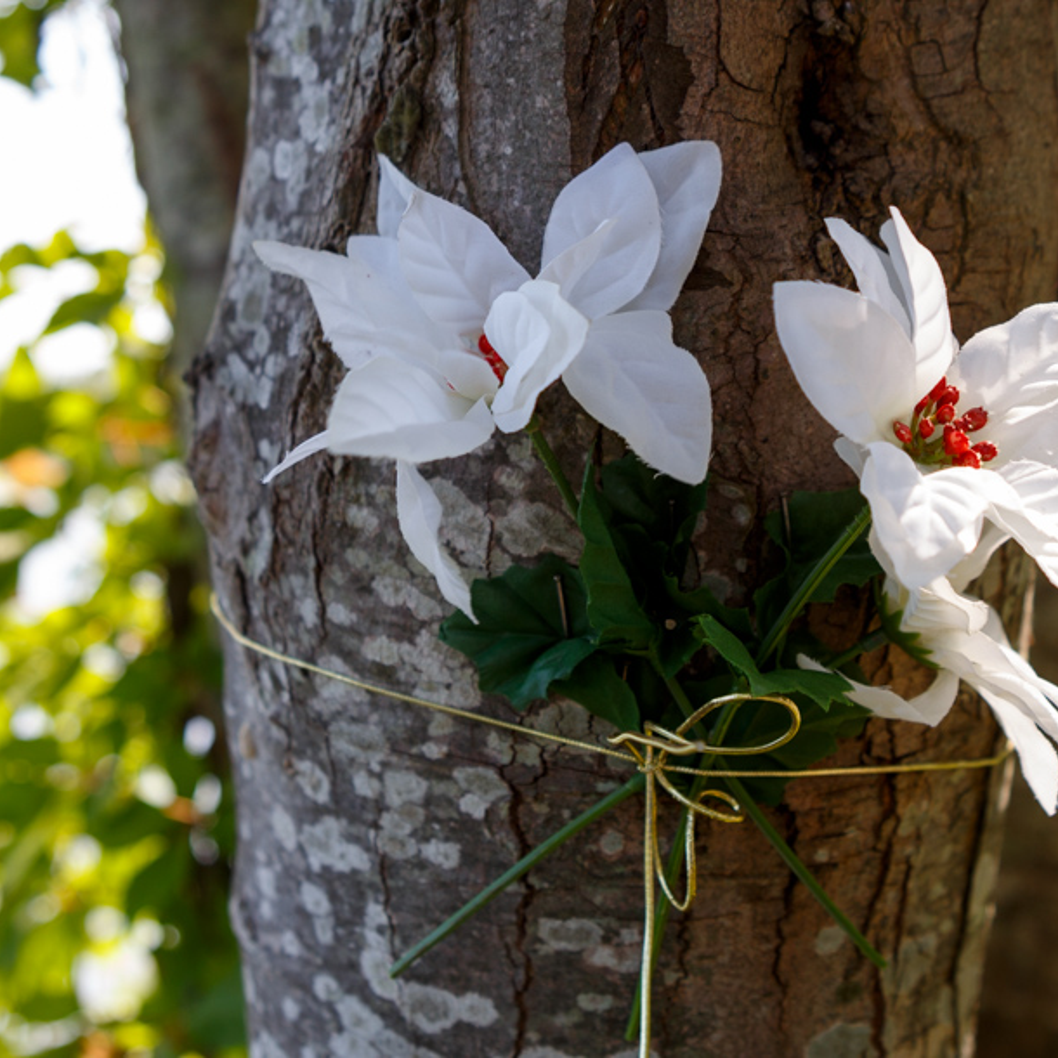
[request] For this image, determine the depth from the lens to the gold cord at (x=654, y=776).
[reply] Somewhere near 45.7 centimetres.
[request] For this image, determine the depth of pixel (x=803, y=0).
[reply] Somewhere near 47.1 centimetres.
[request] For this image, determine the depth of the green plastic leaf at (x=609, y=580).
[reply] Somewhere near 42.0 centimetres.
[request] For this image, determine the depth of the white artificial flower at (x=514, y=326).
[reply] Somewhere near 38.1 centimetres.
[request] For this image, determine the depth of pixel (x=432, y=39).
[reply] Somewhere near 48.4 centimetres.
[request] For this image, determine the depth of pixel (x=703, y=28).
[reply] Somewhere near 46.3 centimetres.
